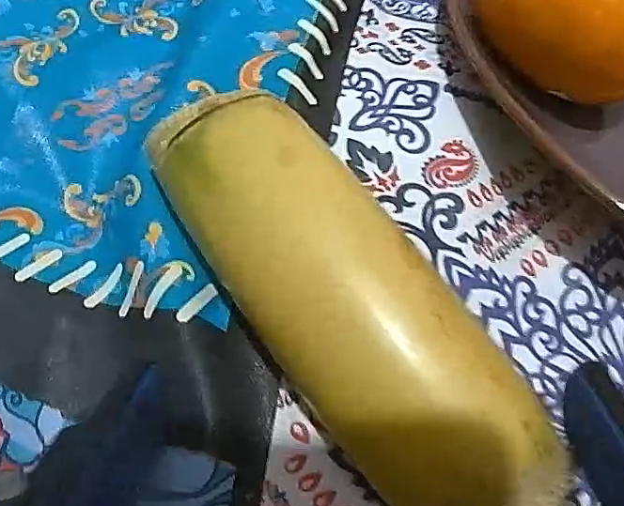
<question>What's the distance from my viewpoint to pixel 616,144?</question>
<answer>16.3 centimetres.</answer>
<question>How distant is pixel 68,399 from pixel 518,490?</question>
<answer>9.6 centimetres.</answer>
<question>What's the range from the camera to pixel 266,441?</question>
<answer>11.8 centimetres.</answer>
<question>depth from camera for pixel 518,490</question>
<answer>9.7 centimetres.</answer>
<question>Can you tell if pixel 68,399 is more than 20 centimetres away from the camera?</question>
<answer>No.</answer>
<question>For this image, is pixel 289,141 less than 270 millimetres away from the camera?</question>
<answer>Yes.</answer>
